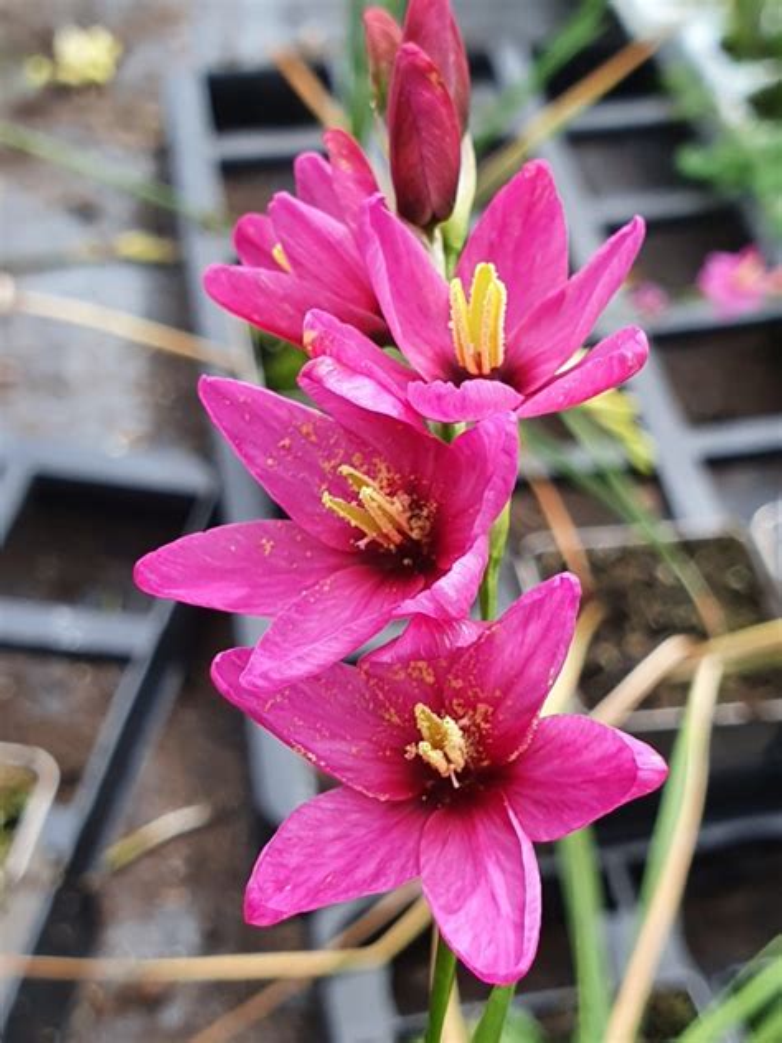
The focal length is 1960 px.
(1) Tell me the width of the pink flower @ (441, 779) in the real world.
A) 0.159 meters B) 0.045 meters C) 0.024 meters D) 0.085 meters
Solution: B
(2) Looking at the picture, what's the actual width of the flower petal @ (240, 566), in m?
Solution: 0.011 meters
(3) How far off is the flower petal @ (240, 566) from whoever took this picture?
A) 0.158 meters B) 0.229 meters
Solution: B
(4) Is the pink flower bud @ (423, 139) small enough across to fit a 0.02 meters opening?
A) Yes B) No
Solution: A
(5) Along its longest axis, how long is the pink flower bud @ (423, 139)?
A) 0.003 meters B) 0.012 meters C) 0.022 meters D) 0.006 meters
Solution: C
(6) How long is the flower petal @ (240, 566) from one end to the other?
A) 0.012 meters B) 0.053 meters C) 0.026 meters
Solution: C
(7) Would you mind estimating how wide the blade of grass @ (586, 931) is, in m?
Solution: 0.005 meters
